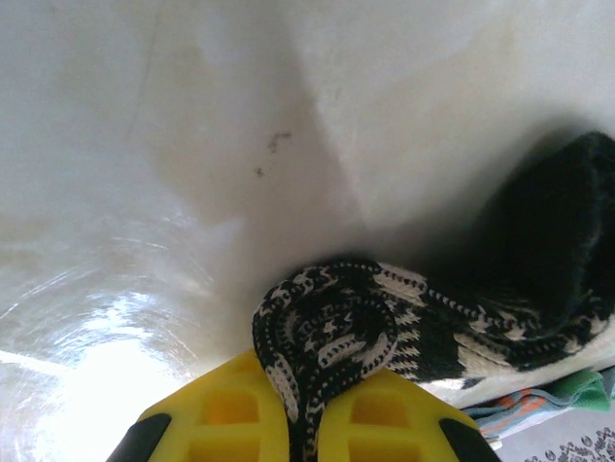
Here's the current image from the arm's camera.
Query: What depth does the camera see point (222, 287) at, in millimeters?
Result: 76
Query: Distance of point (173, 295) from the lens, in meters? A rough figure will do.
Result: 0.07
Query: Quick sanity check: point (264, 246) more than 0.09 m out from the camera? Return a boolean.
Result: False
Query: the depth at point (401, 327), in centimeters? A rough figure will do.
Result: 9
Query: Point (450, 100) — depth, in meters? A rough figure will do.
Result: 0.06
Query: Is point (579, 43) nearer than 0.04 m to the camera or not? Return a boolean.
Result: False
